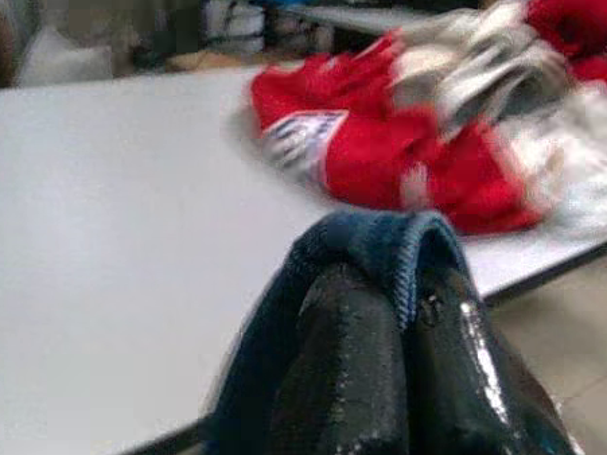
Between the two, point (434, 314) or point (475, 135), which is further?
point (475, 135)

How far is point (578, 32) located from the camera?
60.2 cm

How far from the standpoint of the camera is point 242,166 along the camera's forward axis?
1.742 feet

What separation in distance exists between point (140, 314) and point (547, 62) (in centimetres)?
47.2

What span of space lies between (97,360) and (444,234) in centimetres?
24.9

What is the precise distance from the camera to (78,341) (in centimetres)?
30.2

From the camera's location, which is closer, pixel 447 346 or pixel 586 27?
pixel 447 346

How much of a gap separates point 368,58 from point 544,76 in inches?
11.05

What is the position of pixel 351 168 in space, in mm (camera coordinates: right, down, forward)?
(42, -50, 471)

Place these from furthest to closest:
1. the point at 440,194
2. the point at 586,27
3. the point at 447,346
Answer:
the point at 586,27, the point at 440,194, the point at 447,346

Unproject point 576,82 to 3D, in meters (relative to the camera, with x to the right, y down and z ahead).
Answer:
(0.303, -0.161, 0.583)

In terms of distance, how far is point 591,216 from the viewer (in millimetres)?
422

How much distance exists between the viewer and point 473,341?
0.065m

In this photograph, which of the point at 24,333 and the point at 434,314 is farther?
the point at 24,333

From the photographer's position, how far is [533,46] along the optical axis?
0.568 m

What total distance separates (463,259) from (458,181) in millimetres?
355

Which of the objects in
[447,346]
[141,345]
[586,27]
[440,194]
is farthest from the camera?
[586,27]

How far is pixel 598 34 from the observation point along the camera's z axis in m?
0.595

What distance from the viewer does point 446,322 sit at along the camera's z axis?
69 mm

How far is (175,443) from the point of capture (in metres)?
0.245

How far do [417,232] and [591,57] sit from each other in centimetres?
64.2

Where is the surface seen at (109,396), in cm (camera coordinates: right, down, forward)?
(-9.2, 8.1, 26.4)

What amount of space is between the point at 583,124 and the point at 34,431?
53.2 centimetres
